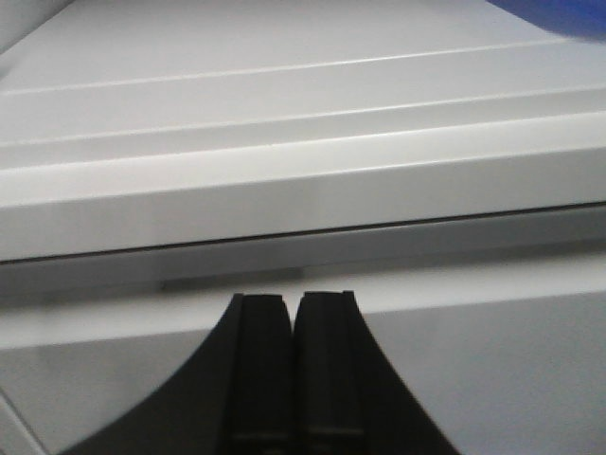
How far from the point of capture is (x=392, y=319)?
20.8cm

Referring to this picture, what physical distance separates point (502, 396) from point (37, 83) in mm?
290

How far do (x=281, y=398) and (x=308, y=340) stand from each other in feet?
0.051

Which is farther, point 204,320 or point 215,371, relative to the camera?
point 204,320

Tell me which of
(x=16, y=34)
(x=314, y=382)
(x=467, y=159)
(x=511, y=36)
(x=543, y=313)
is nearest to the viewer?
(x=314, y=382)

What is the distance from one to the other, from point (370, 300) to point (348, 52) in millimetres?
137

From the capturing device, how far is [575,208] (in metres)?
0.184

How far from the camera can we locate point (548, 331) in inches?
8.39

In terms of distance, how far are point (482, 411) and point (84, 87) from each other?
264mm

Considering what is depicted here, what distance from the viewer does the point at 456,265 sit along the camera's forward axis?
0.680 ft

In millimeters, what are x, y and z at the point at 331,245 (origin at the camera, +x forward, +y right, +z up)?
(184, 16, -15)

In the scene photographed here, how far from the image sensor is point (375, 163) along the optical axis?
6.65 inches

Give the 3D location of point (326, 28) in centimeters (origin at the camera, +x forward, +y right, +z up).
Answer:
(29.7, 2.2, 11.2)

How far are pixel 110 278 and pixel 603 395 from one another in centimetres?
24.3

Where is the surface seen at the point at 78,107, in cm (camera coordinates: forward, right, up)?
(21.8, -9.9, 4.6)

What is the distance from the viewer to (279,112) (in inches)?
7.62

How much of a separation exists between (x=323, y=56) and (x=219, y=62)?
58 mm

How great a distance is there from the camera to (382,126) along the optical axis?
186 mm

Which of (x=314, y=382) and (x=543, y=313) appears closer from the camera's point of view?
(x=314, y=382)

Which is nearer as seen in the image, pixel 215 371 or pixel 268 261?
pixel 215 371

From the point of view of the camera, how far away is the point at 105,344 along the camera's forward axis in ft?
0.680

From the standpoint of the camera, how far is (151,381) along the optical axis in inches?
8.74

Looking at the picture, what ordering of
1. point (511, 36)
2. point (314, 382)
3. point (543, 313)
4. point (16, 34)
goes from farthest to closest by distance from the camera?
point (16, 34)
point (511, 36)
point (543, 313)
point (314, 382)
